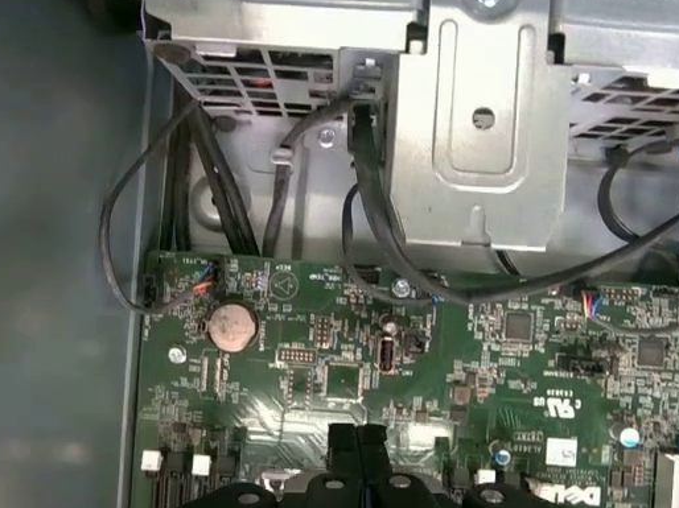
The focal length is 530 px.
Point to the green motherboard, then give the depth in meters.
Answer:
(340, 381), 0.227 meters

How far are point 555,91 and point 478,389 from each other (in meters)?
0.132

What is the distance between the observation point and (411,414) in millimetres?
228

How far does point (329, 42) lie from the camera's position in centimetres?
14.7

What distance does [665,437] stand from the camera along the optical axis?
0.756 ft

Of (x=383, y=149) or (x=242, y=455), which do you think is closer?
(x=383, y=149)

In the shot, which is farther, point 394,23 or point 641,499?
point 641,499

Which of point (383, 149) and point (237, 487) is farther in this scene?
point (383, 149)

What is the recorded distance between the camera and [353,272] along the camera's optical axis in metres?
0.225

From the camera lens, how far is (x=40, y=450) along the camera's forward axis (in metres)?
0.151

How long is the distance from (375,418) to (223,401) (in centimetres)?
6.6

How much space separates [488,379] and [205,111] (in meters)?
0.169

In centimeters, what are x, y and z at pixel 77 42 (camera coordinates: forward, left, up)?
(15.2, 7.9, 6.3)

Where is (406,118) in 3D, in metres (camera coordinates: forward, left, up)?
(0.144, -0.018, 0.038)

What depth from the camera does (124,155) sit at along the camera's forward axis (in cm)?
19.7

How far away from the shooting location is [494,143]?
14.5 centimetres

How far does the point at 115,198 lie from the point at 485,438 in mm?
180

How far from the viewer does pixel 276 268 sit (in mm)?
227
